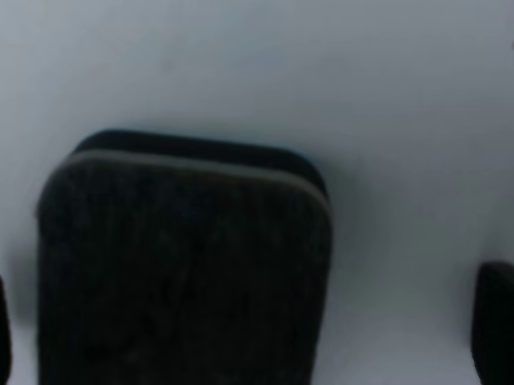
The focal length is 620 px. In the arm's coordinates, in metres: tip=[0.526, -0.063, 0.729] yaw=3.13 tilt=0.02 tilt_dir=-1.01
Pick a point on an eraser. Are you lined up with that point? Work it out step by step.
Eraser: at (185, 262)
Spot straight below the gripper: (242, 301)
Gap right in the image ≈ -0.010 m
Gap up in the image ≈ 0.015 m
Image right, in the arm's axes = (cos(yaw), sin(yaw)) = (cos(3.13), sin(3.13)) = (-1.000, 0.012)
Image up, in the arm's axes = (-sin(yaw), cos(yaw)) = (-0.012, -1.000)
Move = gap right · image right + gap up · image up = -0.010 · (-1.000, 0.012) + 0.015 · (-0.012, -1.000) = (0.010, -0.015) m
Goal = tip + move = (0.526, -0.063) + (0.010, -0.015) = (0.536, -0.078) m
Length of the move = √(0.010² + (-0.015)²) = 0.018 m
Lined up (within 0.02 m)? 0.018 < 0.02, so yes
